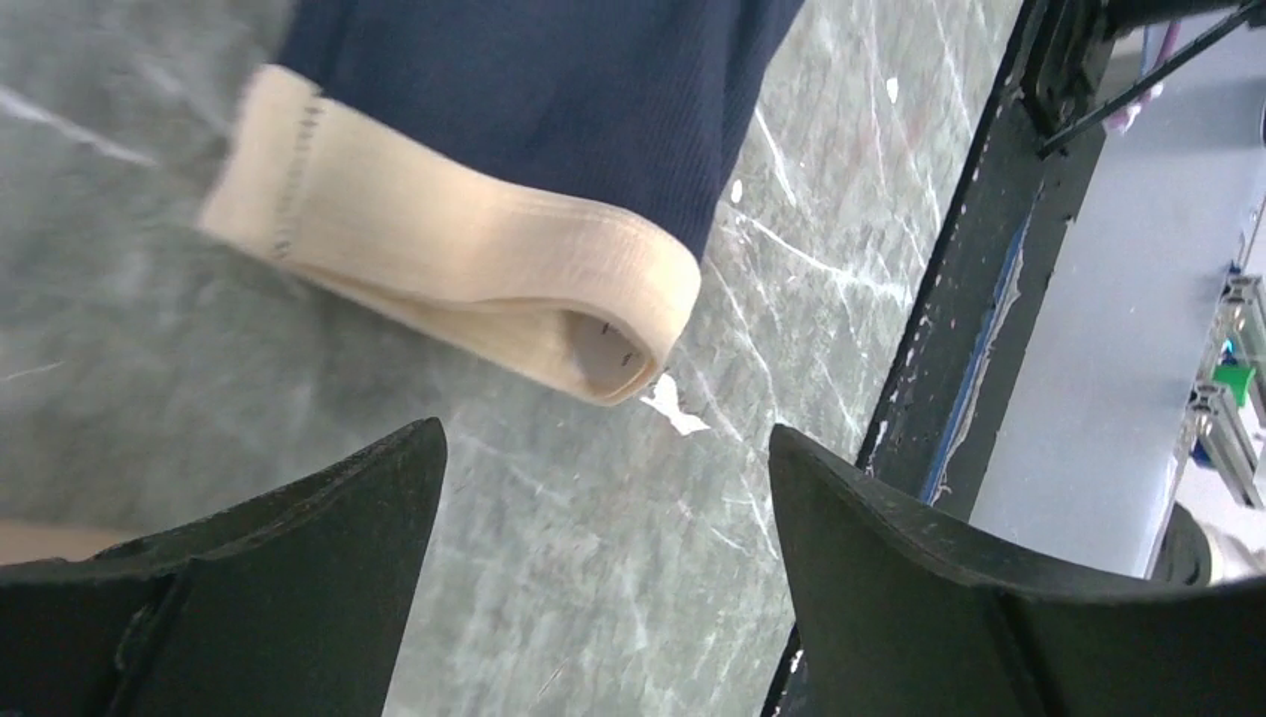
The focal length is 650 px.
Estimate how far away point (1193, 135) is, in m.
0.524
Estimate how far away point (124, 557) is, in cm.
7.0
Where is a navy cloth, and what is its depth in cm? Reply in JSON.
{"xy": [587, 97], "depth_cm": 17.7}
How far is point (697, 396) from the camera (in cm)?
24.4
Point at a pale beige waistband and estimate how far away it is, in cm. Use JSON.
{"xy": [524, 272], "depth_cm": 16.2}
